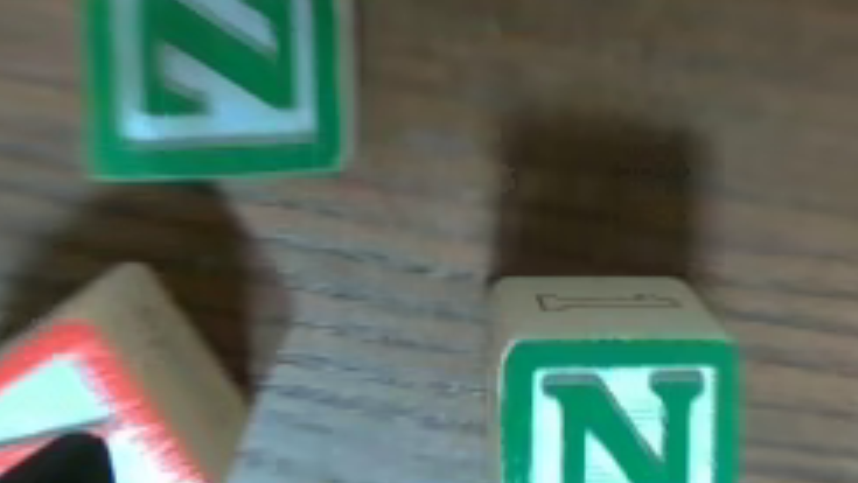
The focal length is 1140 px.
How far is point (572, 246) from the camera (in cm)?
16.8
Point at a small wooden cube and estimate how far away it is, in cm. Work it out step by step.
Pixel: (614, 348)
Opposite edges: (495, 425), (737, 425)
Size in the image = 737 - 495 = 242 px
True size ≈ 3.0 cm
Distance = focal length × true size / size in the image = 1140 × 3.0 / 242 = 14.1 cm
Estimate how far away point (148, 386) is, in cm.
13.6
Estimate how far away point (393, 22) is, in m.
0.163
